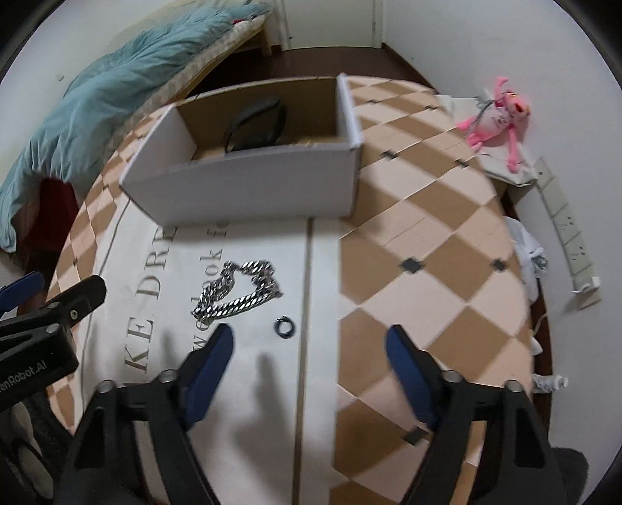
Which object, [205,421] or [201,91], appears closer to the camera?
[205,421]

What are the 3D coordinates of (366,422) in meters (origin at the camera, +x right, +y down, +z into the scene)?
(0.036, 0.098, 0.123)

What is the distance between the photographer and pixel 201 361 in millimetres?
78

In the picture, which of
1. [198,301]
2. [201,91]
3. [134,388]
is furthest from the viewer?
[201,91]

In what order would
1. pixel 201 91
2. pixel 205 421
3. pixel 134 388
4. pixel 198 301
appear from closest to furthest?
pixel 134 388
pixel 205 421
pixel 198 301
pixel 201 91

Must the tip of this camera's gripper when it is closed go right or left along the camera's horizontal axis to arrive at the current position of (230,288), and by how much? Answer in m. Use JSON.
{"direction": "left", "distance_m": 0.058}

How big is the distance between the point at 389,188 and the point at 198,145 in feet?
0.720

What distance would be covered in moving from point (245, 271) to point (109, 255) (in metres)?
0.175

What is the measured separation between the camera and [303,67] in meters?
1.292

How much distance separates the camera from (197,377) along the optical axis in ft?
0.231

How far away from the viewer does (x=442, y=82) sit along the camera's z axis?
33.07 inches

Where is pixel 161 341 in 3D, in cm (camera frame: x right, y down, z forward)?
(-11.4, 6.0, 15.4)

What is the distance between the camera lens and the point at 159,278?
6.97 inches

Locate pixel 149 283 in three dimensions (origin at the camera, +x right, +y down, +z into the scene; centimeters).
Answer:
(-14.0, 1.7, 17.6)

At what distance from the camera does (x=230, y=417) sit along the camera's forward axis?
0.425ft

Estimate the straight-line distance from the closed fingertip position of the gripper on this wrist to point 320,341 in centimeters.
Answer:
2.3

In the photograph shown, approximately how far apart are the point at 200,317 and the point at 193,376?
3.86 inches

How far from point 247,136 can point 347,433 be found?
0.286 metres

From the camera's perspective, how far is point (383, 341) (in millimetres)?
143

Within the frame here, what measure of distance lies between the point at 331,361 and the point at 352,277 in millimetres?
58

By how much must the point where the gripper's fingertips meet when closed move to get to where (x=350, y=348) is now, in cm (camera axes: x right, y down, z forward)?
(2.5, 1.7, 1.5)

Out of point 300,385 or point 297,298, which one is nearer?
point 300,385

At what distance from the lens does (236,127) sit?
0.181 meters

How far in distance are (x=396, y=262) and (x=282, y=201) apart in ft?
0.306

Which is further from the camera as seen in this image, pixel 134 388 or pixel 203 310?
pixel 203 310

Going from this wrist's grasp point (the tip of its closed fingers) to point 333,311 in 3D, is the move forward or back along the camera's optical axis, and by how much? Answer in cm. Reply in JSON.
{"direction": "forward", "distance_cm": 2.6}

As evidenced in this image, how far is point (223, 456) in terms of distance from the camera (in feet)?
0.383
